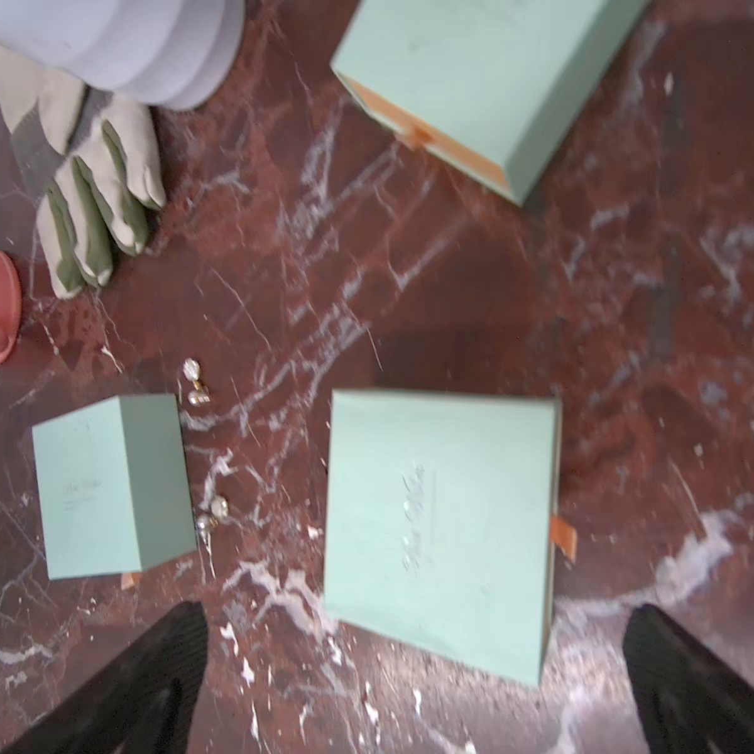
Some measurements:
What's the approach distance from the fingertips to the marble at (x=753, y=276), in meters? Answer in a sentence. Along the gripper's pointing direction, the marble at (x=753, y=276) lies ahead of the fingertips by 0.089 m.
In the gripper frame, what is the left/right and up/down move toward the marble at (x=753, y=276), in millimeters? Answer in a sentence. Aligning the claw with the marble at (x=753, y=276) in the gripper's own frame takes 121 mm to the right and 51 mm up.
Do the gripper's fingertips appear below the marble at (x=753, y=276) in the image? Yes.
